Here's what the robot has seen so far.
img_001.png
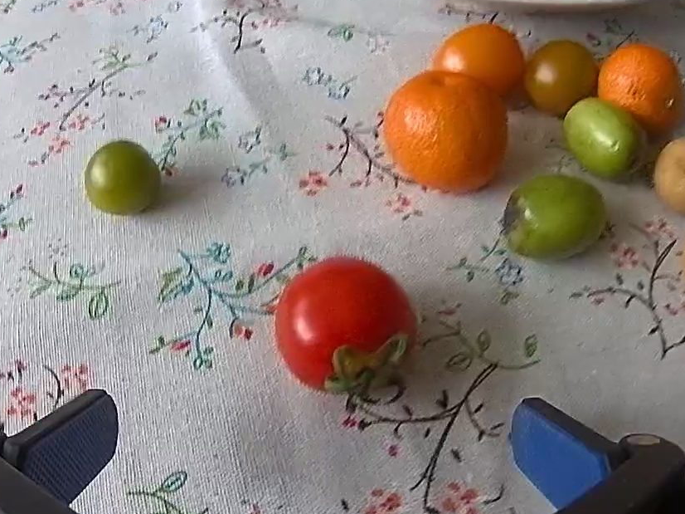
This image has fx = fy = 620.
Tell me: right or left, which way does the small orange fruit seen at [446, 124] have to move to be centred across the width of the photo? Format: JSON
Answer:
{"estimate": "left"}
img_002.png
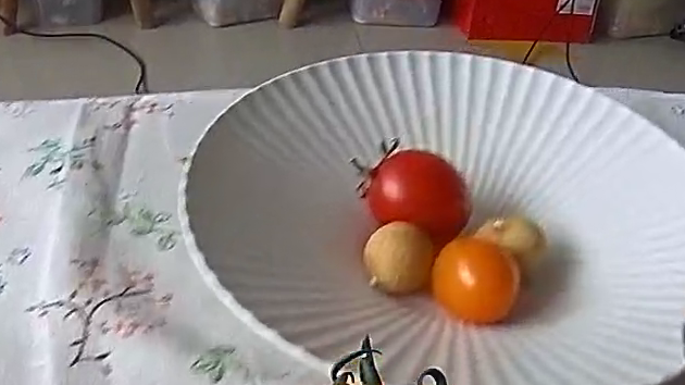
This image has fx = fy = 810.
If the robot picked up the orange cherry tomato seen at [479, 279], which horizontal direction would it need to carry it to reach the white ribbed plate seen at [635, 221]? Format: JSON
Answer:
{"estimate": "right"}
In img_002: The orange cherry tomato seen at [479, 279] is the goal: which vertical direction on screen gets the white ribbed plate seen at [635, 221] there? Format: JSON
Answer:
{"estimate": "down"}
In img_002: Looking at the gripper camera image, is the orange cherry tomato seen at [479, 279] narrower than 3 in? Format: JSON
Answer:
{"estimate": true}
